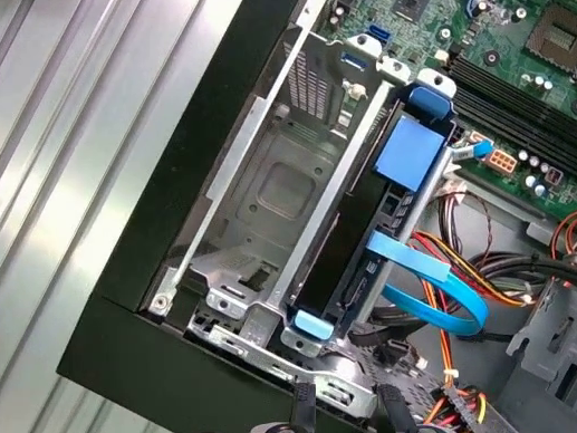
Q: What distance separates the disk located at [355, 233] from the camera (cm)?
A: 18.7 centimeters
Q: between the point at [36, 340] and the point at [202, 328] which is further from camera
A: The point at [36, 340]
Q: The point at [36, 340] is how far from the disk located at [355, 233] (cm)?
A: 29.3 centimeters
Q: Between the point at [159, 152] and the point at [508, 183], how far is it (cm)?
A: 26.5 centimeters
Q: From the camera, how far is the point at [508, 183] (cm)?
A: 31.7 centimeters
